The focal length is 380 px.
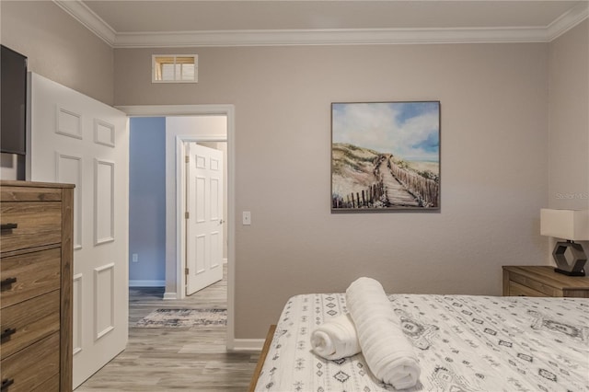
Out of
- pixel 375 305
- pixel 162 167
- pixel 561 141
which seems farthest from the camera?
pixel 162 167

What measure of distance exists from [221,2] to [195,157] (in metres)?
2.73

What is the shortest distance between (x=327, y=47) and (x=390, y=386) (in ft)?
8.86

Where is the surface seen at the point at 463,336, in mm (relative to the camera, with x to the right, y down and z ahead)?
(720, 599, 1613)

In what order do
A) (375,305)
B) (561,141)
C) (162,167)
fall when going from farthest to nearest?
(162,167) → (561,141) → (375,305)

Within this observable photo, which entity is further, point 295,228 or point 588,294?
point 295,228

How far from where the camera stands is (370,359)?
1261 mm

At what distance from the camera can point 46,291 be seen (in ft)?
5.78

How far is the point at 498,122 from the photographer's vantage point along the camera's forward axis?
3.12 meters

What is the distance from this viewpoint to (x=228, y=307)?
321cm

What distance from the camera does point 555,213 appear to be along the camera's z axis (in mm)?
2736

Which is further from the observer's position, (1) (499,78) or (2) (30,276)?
(1) (499,78)

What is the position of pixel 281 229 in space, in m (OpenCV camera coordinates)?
(-0.11, 0.28, 3.19)

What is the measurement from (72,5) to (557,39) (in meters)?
3.64

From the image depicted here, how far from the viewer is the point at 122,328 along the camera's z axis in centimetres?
314

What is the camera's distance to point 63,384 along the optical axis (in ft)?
6.16

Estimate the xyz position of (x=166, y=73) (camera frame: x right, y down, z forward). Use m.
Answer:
(-1.10, -1.06, 3.25)

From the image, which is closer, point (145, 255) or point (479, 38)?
point (479, 38)

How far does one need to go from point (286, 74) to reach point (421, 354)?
8.05 ft

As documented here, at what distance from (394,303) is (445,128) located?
1706 millimetres

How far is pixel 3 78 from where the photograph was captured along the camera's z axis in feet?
6.12

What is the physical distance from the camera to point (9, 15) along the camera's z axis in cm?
206

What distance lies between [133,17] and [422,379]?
3.05 m
